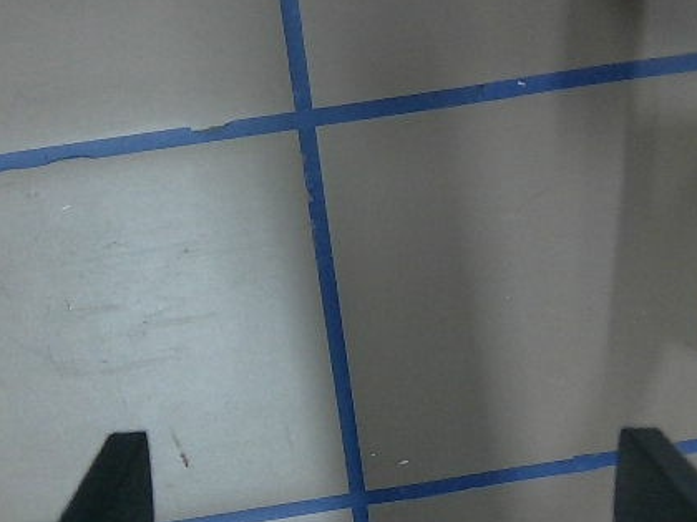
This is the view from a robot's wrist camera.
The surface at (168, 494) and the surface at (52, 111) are 9.4 in apart.
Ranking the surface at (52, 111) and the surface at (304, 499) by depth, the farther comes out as the surface at (304, 499).
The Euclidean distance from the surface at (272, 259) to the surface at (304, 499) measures 6.1 in.
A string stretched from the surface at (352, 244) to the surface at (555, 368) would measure 5.8 in.
